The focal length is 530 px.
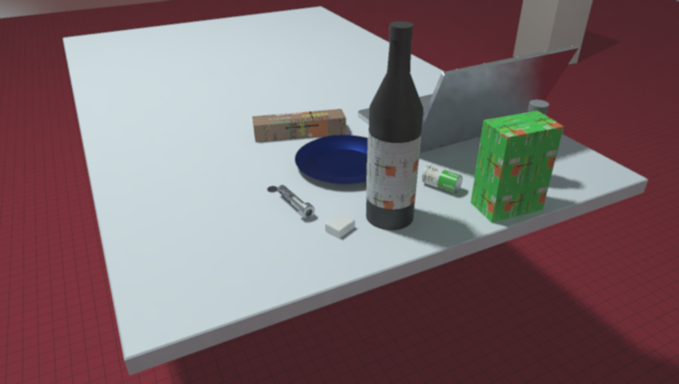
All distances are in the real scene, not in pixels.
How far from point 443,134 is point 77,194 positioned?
1659 mm

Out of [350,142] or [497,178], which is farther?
[350,142]

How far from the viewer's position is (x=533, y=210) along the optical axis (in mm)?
844

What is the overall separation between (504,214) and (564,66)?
0.369m

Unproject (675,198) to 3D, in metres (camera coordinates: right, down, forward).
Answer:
(1.317, 0.027, 2.068)

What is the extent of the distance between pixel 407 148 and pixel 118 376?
1.071 metres

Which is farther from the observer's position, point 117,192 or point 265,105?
point 265,105

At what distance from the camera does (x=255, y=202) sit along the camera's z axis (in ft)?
2.857

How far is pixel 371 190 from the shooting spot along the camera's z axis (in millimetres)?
787

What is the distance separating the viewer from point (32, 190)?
2125mm

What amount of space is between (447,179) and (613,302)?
3.367 ft

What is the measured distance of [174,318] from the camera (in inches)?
25.78

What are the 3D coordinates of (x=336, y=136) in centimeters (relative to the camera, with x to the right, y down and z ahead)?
(-0.6, -11.0, 104.1)

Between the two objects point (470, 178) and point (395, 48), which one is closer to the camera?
point (395, 48)

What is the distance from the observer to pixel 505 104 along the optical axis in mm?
1015

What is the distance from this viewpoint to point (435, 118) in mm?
939

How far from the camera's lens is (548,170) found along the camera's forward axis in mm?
808
